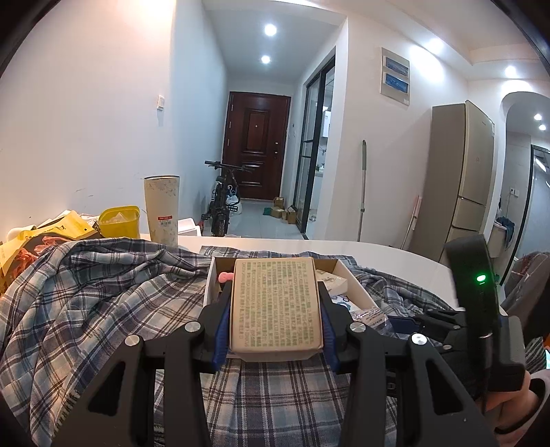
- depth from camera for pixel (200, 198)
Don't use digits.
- Eight feet.
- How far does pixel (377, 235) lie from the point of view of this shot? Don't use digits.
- Six feet.
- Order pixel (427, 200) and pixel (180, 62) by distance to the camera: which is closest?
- Pixel (180, 62).
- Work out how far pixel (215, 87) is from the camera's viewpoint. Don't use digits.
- Seven feet.
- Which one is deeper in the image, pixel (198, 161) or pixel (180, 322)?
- Pixel (198, 161).
